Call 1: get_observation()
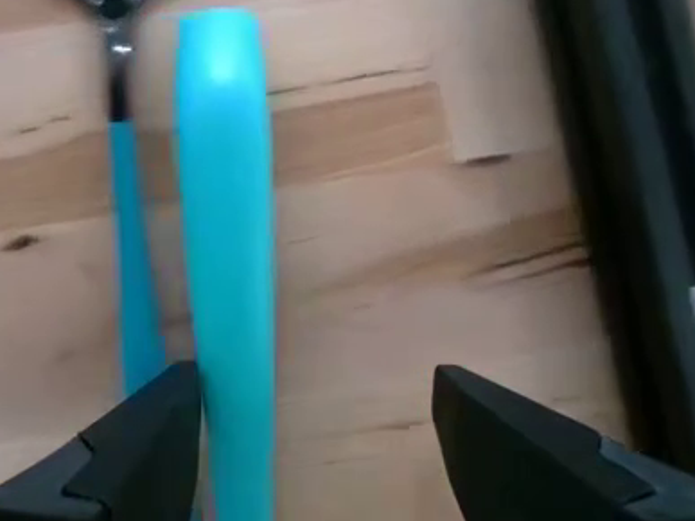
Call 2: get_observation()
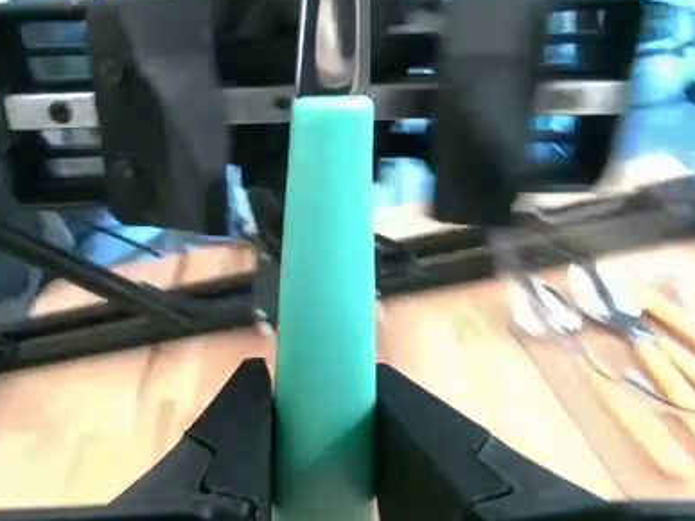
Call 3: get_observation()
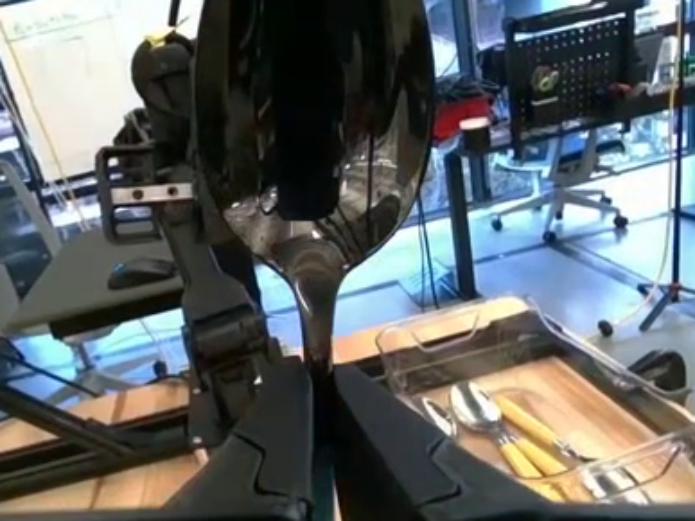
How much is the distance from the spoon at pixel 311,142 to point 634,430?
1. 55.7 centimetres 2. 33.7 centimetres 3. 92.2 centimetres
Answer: 1
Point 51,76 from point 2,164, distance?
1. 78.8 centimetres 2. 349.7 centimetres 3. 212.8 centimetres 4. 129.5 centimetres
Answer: 4
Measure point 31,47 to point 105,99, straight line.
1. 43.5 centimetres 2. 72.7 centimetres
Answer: 1
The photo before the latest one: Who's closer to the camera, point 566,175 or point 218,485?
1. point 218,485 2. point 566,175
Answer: 1
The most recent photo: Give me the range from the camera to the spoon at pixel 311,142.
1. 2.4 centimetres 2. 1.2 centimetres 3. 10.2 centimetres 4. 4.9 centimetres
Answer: 3
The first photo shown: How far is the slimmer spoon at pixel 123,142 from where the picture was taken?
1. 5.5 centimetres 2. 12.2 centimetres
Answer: 2
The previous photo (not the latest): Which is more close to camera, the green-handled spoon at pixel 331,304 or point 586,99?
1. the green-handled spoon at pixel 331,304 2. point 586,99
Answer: 1
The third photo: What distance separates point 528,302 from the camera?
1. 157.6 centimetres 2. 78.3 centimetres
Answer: 2
